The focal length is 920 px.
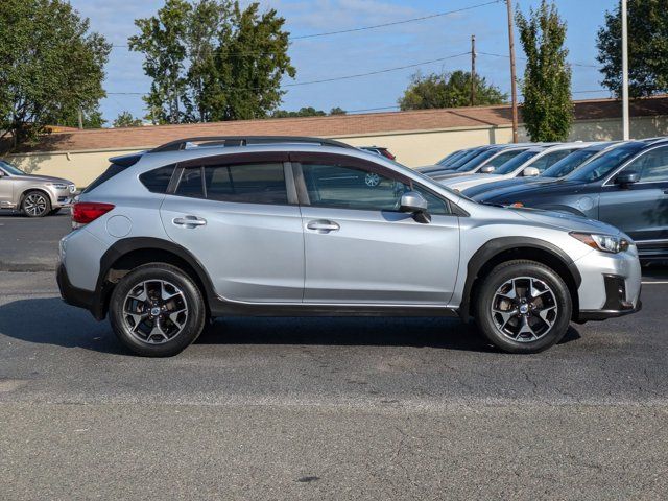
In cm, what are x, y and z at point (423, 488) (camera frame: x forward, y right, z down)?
(448, 44, 116)

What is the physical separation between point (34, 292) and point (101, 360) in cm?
394

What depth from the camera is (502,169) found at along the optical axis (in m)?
19.9

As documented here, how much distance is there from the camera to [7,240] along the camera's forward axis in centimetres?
1714

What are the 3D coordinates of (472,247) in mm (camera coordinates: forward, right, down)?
(7195, 1084, -20)

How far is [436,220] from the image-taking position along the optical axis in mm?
7234

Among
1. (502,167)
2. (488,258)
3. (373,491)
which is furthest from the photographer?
(502,167)

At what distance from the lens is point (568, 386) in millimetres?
6328

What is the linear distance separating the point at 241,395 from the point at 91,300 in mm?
1778

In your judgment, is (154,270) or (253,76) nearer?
(154,270)

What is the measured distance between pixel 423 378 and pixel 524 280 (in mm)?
1246

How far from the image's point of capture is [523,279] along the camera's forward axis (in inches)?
284

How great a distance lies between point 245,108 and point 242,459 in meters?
65.9

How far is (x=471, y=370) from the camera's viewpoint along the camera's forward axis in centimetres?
685

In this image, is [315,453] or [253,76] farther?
[253,76]

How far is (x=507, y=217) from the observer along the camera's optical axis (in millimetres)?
7328

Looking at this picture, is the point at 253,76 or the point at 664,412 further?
the point at 253,76

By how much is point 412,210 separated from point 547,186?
512cm

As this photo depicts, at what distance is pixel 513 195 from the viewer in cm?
1164

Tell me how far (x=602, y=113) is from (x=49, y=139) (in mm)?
30816

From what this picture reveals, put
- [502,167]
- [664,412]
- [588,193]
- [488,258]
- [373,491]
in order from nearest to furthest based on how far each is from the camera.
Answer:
[373,491] → [664,412] → [488,258] → [588,193] → [502,167]

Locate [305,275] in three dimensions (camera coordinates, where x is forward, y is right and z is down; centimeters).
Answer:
(719, -22, 19)

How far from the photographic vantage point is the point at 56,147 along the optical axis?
51500 mm
